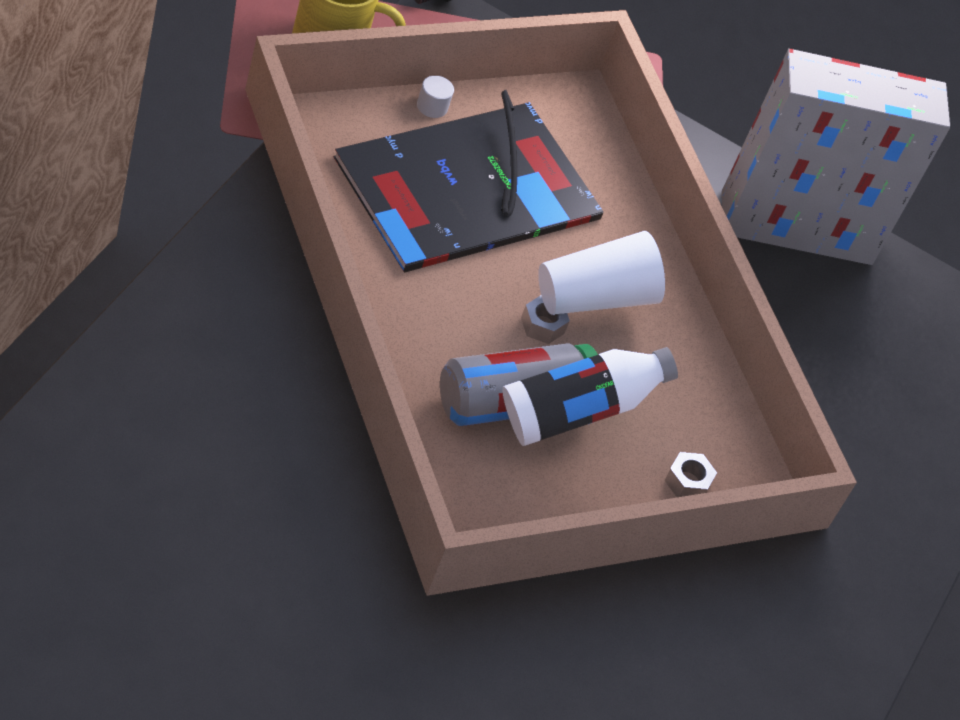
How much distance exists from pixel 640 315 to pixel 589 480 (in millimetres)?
213

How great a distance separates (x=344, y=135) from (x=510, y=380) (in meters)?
0.364

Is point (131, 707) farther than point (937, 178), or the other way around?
point (937, 178)

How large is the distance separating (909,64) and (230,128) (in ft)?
5.521

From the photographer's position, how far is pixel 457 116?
2.361 meters

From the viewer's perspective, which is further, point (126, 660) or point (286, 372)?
point (286, 372)

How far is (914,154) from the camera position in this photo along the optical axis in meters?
2.247

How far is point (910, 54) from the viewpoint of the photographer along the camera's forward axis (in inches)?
145.01

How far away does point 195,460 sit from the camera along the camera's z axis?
2.034m

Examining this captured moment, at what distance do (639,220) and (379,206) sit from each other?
271 mm

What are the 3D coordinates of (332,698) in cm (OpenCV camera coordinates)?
(-12.2, 28.0, 192.1)

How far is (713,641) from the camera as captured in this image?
2045 millimetres

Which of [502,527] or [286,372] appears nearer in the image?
[502,527]

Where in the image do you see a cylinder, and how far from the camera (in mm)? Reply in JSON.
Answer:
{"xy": [435, 96], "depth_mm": 2329}

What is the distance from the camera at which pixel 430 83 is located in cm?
233.8

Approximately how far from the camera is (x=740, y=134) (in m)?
3.480

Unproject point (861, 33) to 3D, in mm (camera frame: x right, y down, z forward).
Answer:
(606, -518, 3687)

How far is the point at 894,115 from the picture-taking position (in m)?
2.208
